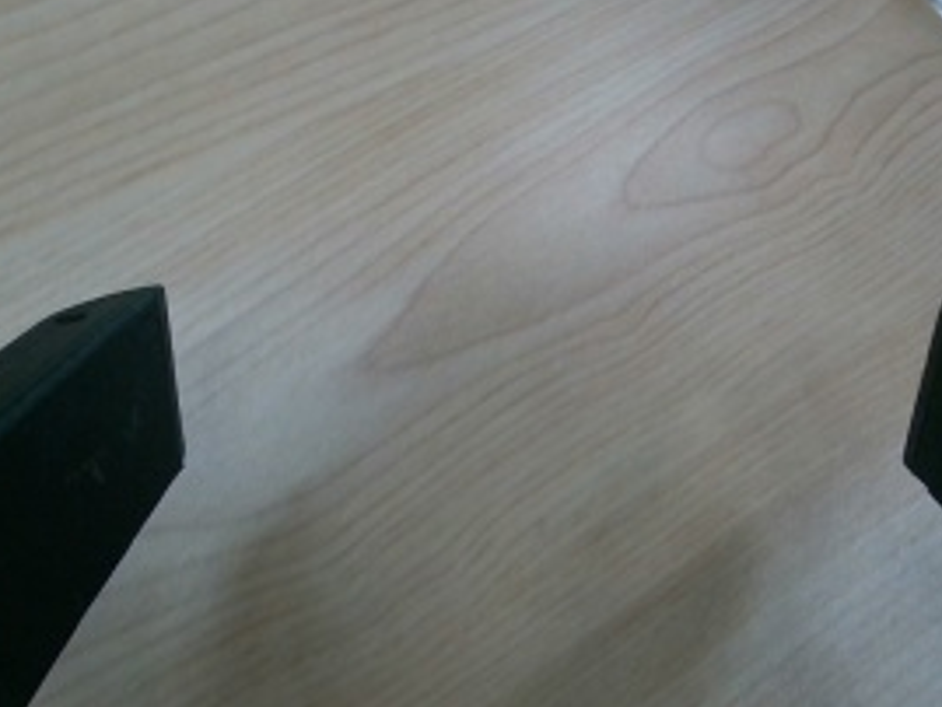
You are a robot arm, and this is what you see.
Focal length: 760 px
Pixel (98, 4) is 0.0 cm above the table.
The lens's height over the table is 11.7 cm.
